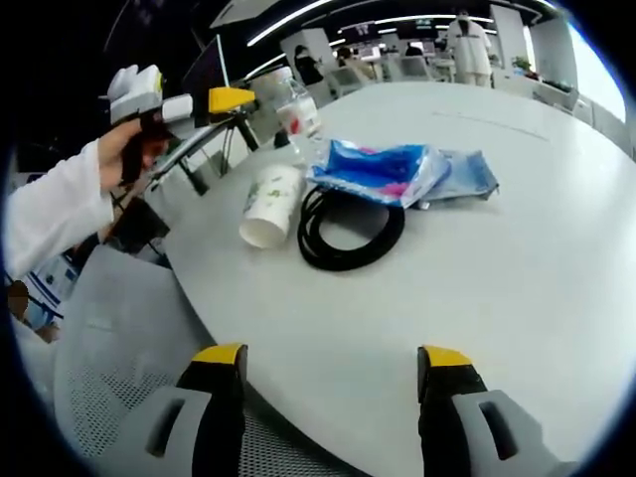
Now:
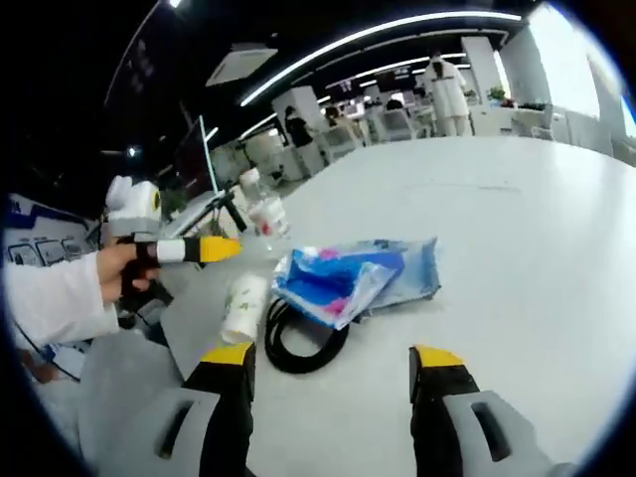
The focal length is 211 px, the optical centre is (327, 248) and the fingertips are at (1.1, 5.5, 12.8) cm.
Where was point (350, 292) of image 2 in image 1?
[412, 173]
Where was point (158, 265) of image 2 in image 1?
[164, 130]
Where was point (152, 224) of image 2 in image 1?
[158, 100]
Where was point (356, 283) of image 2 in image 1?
[420, 162]
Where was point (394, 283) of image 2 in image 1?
[445, 181]
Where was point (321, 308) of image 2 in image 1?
[374, 189]
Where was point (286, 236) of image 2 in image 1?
[317, 136]
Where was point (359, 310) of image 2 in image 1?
[421, 193]
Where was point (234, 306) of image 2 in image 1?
[261, 194]
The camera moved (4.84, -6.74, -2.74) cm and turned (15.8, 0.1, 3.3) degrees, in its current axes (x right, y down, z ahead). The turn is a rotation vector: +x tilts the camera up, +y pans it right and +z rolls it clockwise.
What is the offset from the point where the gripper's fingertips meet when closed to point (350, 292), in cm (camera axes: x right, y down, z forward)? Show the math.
Same point in image 1: (412, 173)
Lens distortion: too large to triangulate
Depth by eye ≈ 21.8 cm
Right of the camera = (x - centre x) * depth / focal length = (350 - 327) * 21.8 / 211 = 2.4 cm
Down from the camera = (y - centre y) * depth / focal length = (292 - 248) * 21.8 / 211 = 4.5 cm
From the fingertips = (right, down, depth) - fingertips = (2.4, 4.5, 21.8) - (1.1, 5.5, 12.8) = (1.3, -1.0, 9.0) cm
Would closing now pinch that exact spot? no
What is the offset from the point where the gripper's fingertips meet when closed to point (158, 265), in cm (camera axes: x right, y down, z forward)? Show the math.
Same point in image 1: (164, 130)
Lens distortion: too large to triangulate
Depth by eye ≈ 18.1 cm
Right of the camera ≈ -19.2 cm
Down from the camera ≈ 2.0 cm
From the fingertips = (right, down, depth) - fingertips = (-19.2, 2.0, 18.1) - (1.1, 5.5, 12.8) = (-20.3, -3.5, 5.3) cm
Would closing now pinch that exact spot? no
